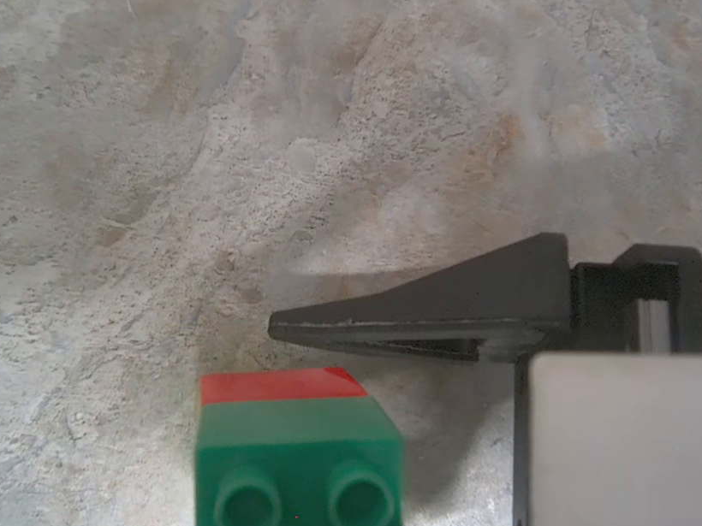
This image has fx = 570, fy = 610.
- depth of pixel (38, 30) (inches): 5.7
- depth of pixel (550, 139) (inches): 7.5
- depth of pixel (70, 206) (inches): 6.0
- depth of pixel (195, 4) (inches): 6.0
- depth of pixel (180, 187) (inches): 6.3
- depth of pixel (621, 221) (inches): 8.0
